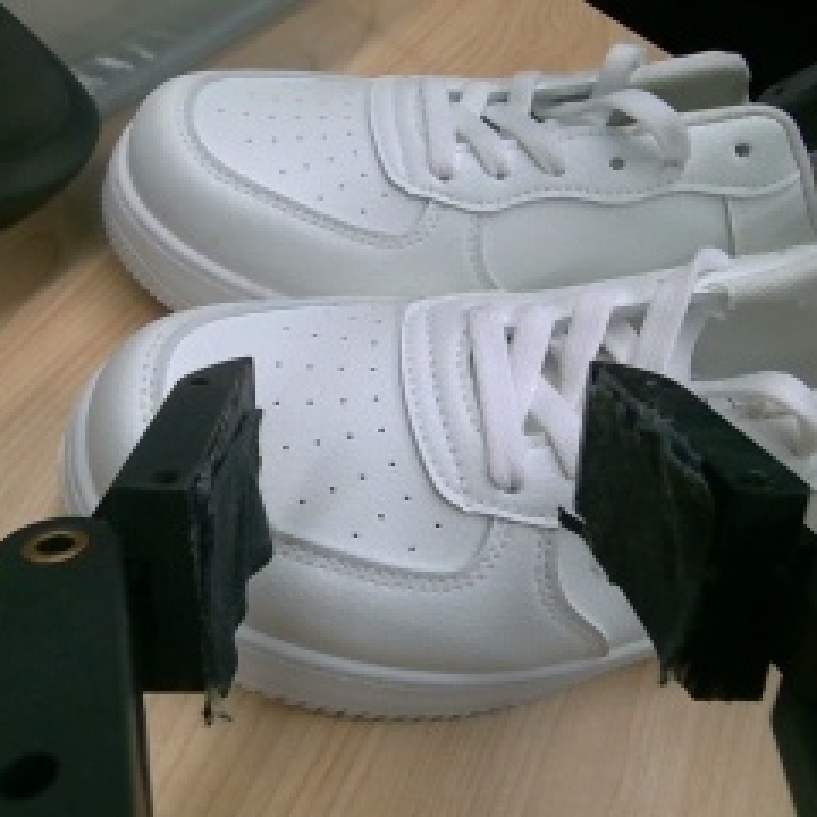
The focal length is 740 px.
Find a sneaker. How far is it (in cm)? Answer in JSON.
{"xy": [308, 185], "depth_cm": 20.7}
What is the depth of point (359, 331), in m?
0.176
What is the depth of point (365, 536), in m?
0.158
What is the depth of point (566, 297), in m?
0.179
